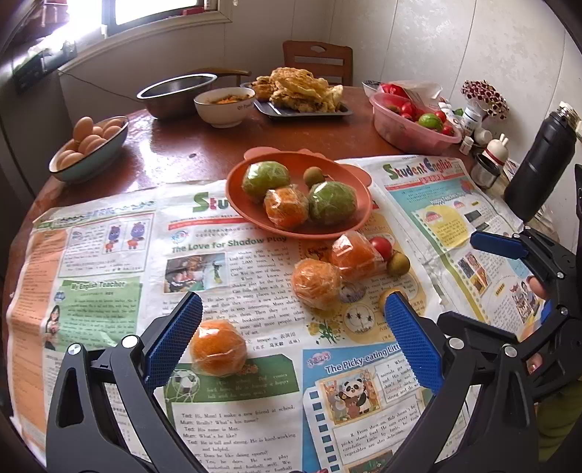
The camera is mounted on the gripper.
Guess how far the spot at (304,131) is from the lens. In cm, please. It's roughly 38.2 cm from the lens.
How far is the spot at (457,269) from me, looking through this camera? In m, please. The spot at (457,269) sits about 0.218 m away.
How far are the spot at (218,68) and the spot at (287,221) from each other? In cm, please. Straight line: 114.5 cm.
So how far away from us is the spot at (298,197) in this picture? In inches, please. Close to 8.4 in.
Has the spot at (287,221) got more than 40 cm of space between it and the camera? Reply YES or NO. NO
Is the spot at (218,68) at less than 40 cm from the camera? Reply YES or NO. NO
